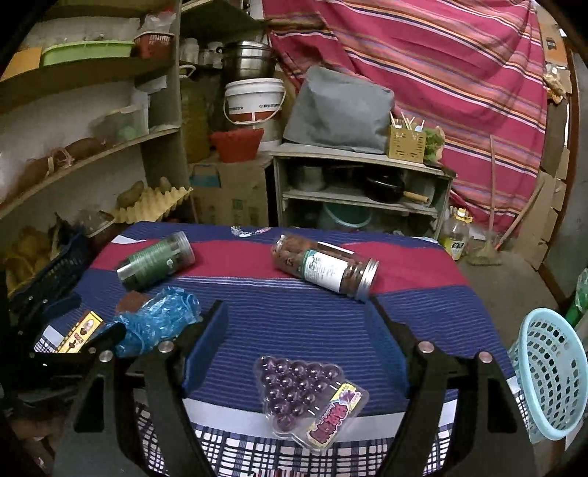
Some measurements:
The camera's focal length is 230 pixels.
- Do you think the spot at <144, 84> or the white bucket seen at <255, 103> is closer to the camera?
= spot at <144, 84>
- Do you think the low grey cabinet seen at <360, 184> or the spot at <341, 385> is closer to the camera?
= spot at <341, 385>
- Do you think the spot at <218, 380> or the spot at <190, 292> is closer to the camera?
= spot at <218, 380>
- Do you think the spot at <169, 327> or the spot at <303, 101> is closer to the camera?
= spot at <169, 327>
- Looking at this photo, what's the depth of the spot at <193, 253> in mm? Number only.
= 338
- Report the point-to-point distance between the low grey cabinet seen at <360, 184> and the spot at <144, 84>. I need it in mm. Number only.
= 1070
